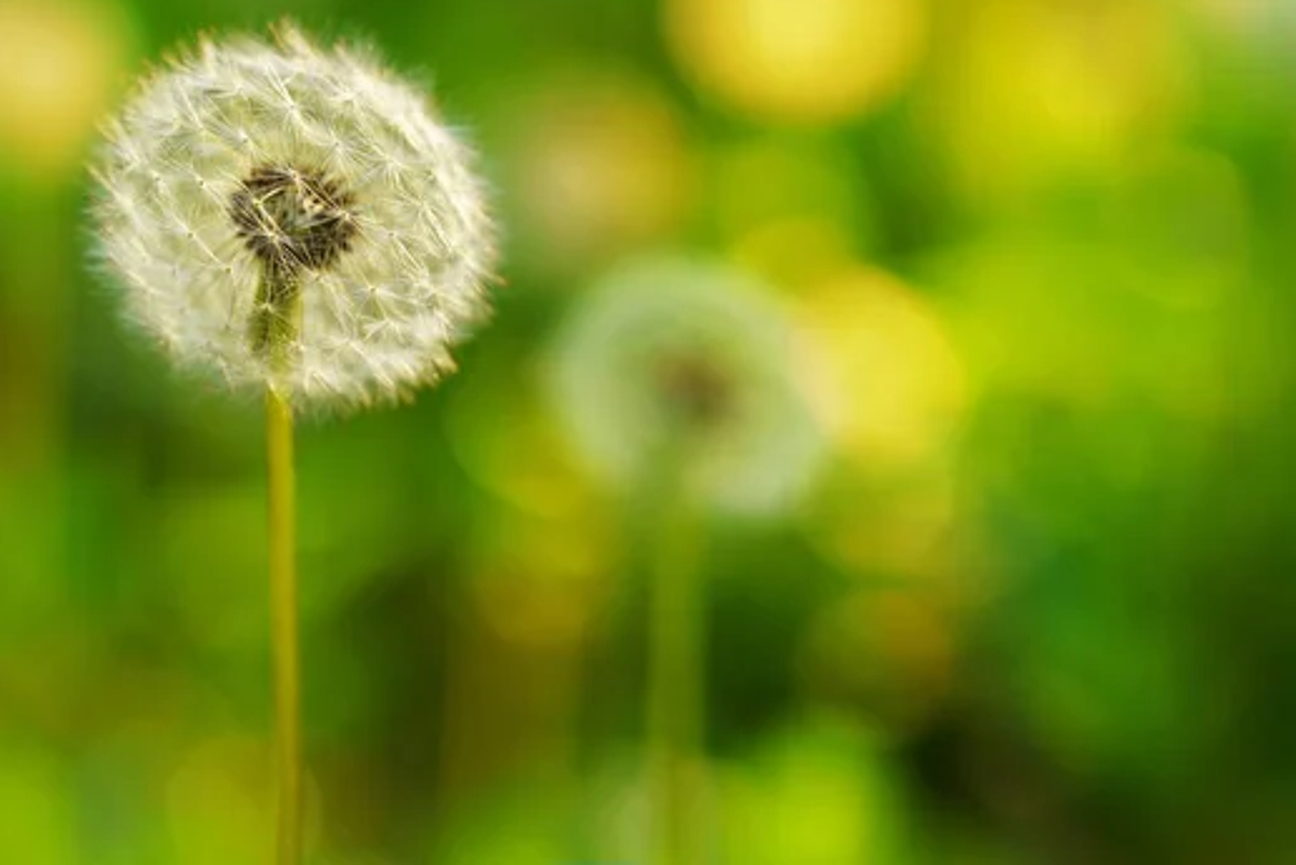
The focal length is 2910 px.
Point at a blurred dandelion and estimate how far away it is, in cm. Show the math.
Location: (688, 387)
Edges: (582, 304), (805, 482)
Apparent size = √((805 - 582)² + (482 - 304)²) = 285 px
Physical size ≈ 4.1 cm
Depth = focal length · physical size / apparent size = 2910 · 4.1 / 285 = 41.9 cm
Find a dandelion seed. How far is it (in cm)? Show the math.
Location: (297, 219)
Edges: (126, 109), (462, 334)
Apparent size = √((462 - 126)² + (334 - 109)²) = 404 px
Physical size ≈ 4.3 cm
Depth = focal length · physical size / apparent size = 2910 · 4.3 / 404 = 31.0 cm
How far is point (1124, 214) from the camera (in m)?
0.58
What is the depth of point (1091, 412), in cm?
54.0
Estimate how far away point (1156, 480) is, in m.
0.53
